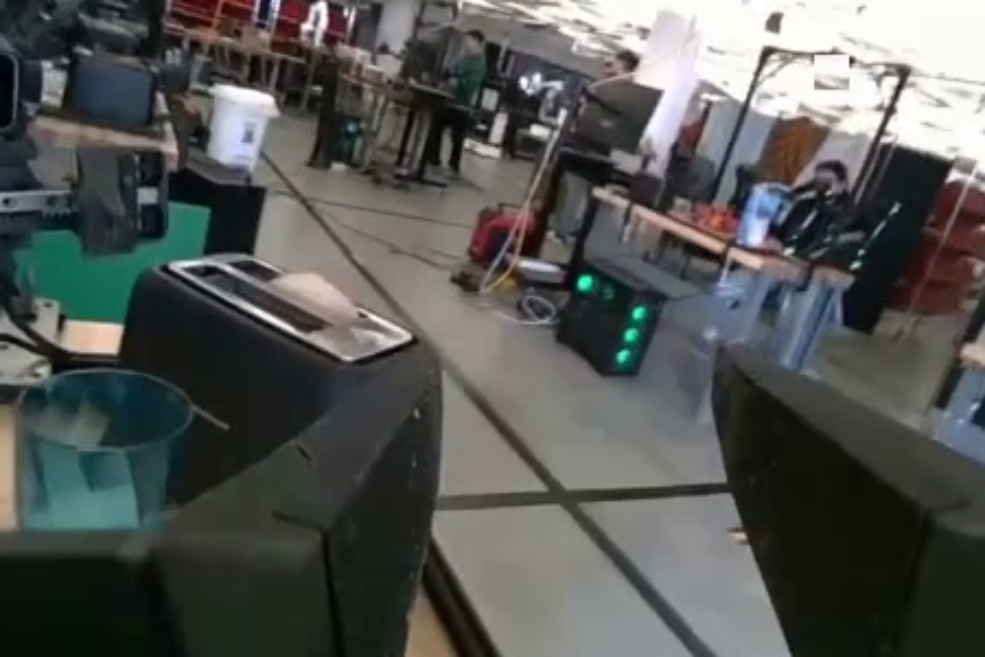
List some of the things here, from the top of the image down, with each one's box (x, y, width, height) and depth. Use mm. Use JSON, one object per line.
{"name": "wooden workbench", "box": [166, 26, 143, 66], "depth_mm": 5248}
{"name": "blue water jug", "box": [735, 182, 53, 65], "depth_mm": 3280}
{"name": "wooden workbench", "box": [591, 186, 263, 103], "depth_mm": 3199}
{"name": "red machine", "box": [468, 204, 75, 61], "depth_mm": 4635}
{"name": "black computer tower", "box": [556, 258, 109, 119], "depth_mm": 3636}
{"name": "teal plastic cup", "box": [15, 368, 180, 162], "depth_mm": 433}

